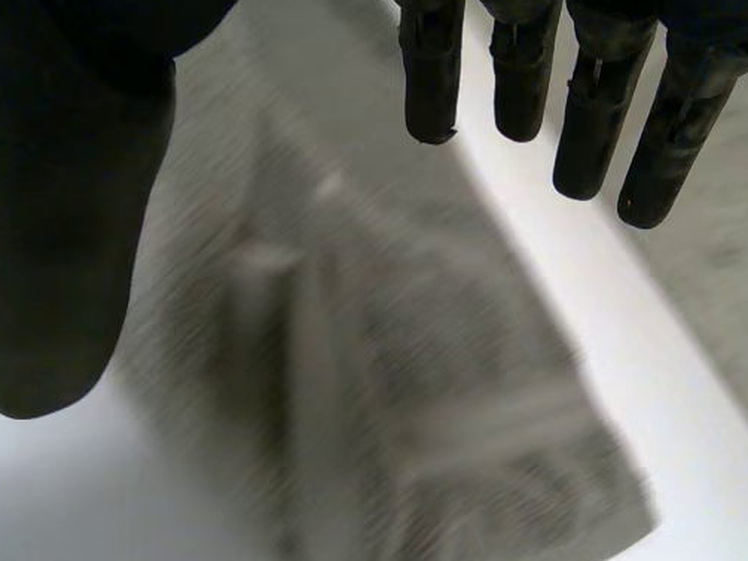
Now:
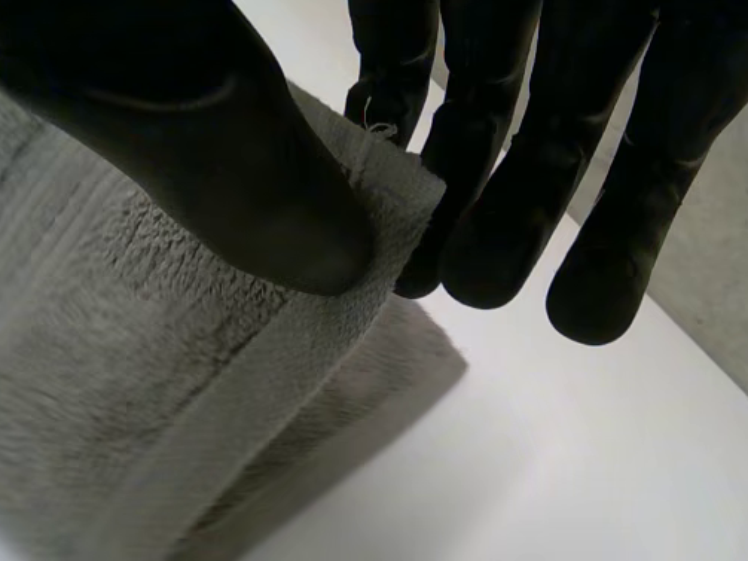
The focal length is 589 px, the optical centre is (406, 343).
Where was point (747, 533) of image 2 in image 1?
out of view
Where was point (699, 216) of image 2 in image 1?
out of view
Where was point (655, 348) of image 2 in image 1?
out of view
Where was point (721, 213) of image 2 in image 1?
out of view
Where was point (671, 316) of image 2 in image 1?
out of view
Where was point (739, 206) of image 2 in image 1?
out of view
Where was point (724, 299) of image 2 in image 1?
out of view
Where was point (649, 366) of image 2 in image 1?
out of view
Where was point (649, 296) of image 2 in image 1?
[745, 398]
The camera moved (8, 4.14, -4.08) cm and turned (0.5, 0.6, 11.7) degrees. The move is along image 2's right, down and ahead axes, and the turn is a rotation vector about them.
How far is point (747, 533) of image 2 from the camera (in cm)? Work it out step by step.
Match in image 1: out of view, so can't triangulate
Depth ≈ 43.7 cm
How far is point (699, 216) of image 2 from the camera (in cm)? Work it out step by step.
Match in image 1: out of view, so can't triangulate
Depth ≈ 59.3 cm
